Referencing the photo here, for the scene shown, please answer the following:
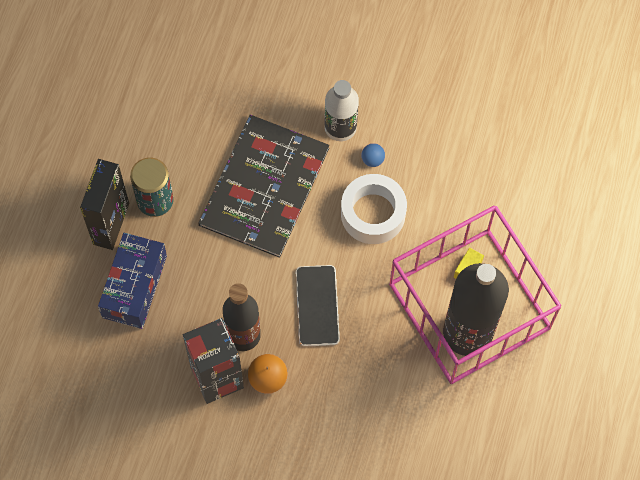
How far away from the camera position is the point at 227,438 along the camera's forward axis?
9.124ft

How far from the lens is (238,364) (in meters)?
2.669

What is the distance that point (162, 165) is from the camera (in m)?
2.824

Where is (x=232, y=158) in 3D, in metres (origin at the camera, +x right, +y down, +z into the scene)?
(-0.158, -0.147, 2.946)

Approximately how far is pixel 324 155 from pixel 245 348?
0.388 meters

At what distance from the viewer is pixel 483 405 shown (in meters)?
2.805

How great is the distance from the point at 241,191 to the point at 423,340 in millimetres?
421

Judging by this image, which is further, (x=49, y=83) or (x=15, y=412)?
(x=49, y=83)

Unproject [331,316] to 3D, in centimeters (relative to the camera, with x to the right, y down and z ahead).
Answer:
(2.0, 13.3, 285.0)

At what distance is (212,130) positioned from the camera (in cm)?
298.1

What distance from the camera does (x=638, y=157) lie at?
2969 millimetres

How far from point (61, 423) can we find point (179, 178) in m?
0.490

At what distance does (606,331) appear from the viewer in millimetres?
2853

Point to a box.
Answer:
(132, 280)

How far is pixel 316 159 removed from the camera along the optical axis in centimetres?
294.7

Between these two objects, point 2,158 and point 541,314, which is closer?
point 541,314

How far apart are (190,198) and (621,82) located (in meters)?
0.823
